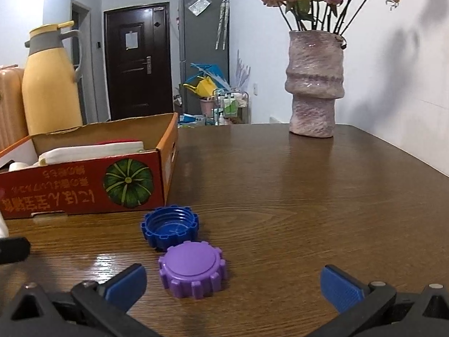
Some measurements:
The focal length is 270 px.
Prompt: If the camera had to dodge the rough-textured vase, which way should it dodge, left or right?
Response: left

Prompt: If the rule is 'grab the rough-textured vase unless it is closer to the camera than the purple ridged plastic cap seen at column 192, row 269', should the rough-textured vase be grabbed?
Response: yes

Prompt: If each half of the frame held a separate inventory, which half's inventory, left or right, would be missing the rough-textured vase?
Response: left

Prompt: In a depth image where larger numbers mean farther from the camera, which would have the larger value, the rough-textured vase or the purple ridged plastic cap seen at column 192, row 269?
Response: the rough-textured vase

